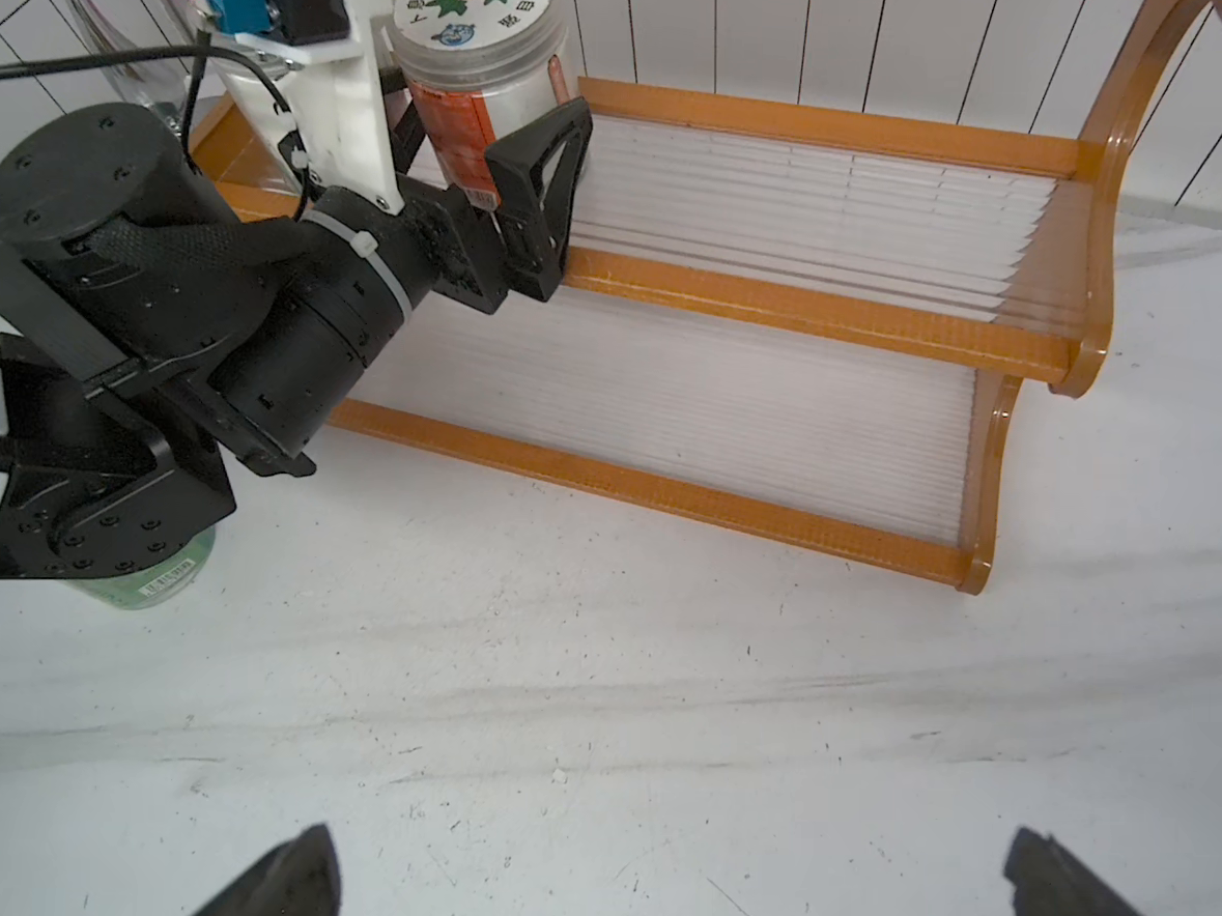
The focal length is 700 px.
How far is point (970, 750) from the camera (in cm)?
38.5
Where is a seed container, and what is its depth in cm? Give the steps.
Location: (474, 64)
Endpoints: (416, 103), (561, 45)
Apparent span = sqrt((561 - 416)^2 + (103 - 45)^2) = 156 px
Physical span: about 7.1 cm
Distance from the camera = focal length * physical span / apparent span = 700 * 7.1 / 156 = 31.9 cm
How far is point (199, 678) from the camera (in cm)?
43.7
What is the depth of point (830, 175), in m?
0.384
